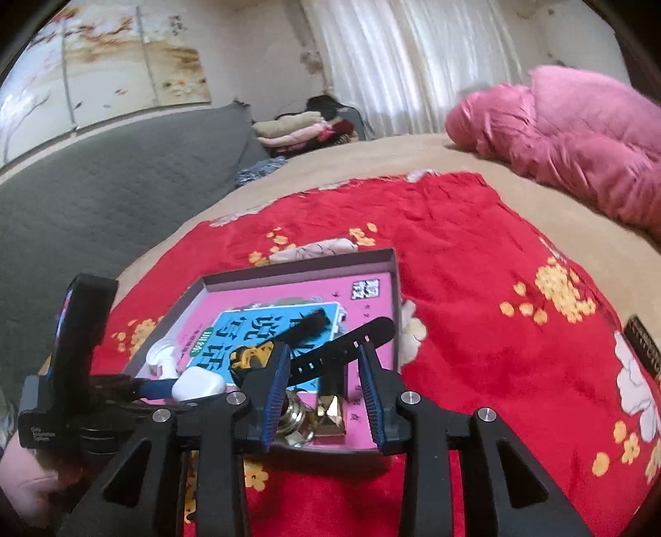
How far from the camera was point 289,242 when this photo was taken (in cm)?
44.4

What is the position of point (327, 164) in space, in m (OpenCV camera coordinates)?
(0.007, -0.538, 1.070)

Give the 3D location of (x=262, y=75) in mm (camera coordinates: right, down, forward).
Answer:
(-707, -2301, 2067)

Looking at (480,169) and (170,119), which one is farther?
(170,119)

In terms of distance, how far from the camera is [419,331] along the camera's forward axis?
8.55 inches

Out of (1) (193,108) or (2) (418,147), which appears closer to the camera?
(2) (418,147)

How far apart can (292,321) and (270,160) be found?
5.074 ft

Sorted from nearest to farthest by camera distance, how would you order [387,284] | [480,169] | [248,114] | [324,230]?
[387,284]
[324,230]
[480,169]
[248,114]

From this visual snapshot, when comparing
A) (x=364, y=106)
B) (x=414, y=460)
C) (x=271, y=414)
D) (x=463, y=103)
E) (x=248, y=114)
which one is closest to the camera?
(x=414, y=460)

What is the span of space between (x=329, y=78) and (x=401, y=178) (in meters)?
2.360

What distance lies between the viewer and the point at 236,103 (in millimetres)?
1522

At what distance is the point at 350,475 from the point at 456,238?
31.2 cm

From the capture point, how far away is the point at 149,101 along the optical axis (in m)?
0.914

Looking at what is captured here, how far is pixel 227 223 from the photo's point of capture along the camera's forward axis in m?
0.667

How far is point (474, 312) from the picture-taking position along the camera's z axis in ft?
0.697

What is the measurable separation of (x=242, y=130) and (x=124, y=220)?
1146mm

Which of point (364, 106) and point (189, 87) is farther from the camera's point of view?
point (364, 106)

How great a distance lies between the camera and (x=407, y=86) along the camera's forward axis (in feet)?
6.286

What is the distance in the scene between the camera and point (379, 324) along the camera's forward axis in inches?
6.37

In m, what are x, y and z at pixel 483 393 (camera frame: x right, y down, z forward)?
(0.119, 0.083, 0.153)

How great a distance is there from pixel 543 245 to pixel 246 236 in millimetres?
549

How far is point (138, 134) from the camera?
0.746 meters

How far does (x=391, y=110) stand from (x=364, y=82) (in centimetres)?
41.3
